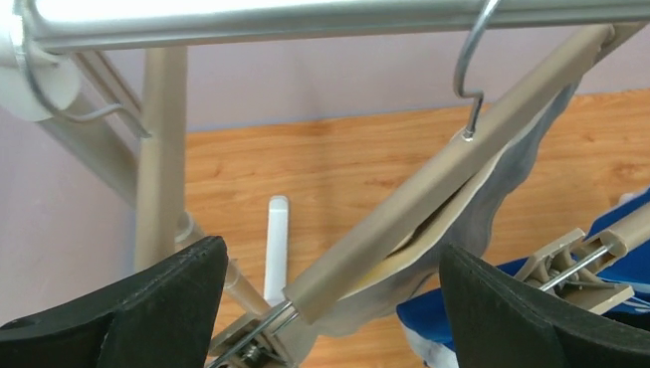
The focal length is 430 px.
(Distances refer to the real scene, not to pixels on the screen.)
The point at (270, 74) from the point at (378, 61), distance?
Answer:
about 6.4 inches
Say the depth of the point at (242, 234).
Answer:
about 26.0 inches
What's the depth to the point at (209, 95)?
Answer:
about 26.7 inches
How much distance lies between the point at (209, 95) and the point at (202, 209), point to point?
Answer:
about 7.1 inches
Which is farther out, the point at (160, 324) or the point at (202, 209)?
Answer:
the point at (202, 209)
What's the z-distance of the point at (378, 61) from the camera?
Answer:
about 24.9 inches
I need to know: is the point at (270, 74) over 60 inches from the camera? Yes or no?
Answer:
no
